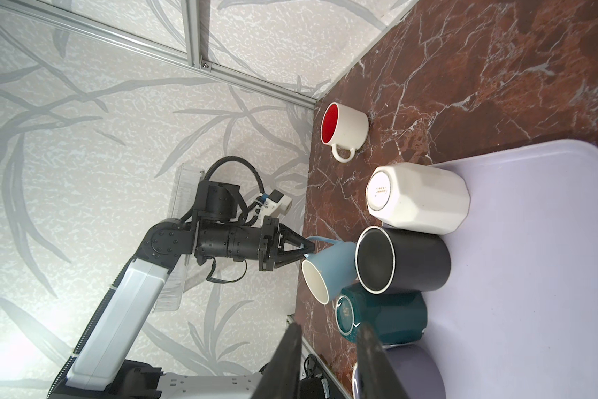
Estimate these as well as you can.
Compared with the white cup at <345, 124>, the lilac tray at <519, 341> sits to the right in the photo.
The white cup is the target; the vertical direction the lilac tray at <519, 341> needs to travel in the image is up.
the on-screen vertical direction for getting the lilac tray at <519, 341> to the light-blue mug is up
To place the light-blue mug at the lilac tray at <519, 341>, the robot would have to move it horizontally to the right in the image.
the depth move for the lilac tray at <519, 341> to reach the light-blue mug, relative to the camera, is farther
Pushing the lilac tray at <519, 341> to the white cup moves it, in depth from the camera, farther
